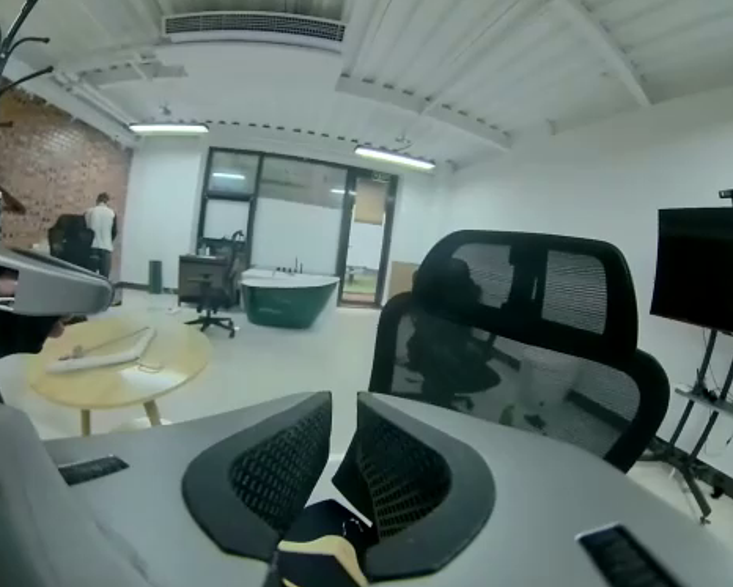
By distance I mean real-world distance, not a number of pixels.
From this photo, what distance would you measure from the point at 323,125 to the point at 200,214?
3.67 meters

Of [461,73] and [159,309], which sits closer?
[461,73]

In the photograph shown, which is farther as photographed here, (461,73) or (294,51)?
(461,73)

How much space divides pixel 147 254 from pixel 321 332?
4.75 m

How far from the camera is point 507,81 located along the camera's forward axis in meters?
2.27

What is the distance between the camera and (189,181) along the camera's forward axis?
443.8 centimetres

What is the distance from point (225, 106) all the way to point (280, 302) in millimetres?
4033

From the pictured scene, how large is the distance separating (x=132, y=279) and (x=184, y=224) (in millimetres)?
2017

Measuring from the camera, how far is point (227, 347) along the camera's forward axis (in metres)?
3.03

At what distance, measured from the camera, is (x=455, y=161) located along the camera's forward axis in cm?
530.2

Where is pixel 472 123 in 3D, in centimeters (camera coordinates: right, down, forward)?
(189.0, -281.1, 339.6)

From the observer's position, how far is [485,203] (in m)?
4.43

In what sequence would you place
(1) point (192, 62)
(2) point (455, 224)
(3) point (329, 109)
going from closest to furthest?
(1) point (192, 62) < (3) point (329, 109) < (2) point (455, 224)

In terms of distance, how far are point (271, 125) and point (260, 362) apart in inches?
192.51

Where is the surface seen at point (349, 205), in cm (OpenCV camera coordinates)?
(-40.2, -227.7, 596.9)

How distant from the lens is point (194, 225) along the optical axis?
188.02 inches

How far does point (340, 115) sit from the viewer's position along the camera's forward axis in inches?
152.09

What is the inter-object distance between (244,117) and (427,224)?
4.98 metres

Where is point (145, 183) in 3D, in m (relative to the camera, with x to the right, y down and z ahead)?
(-5.279, -2.560, 4.010)

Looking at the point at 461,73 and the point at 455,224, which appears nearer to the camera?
the point at 461,73

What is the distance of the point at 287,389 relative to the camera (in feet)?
7.75

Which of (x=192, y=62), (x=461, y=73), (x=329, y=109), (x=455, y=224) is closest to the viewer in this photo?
(x=192, y=62)

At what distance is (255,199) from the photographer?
5.29 m
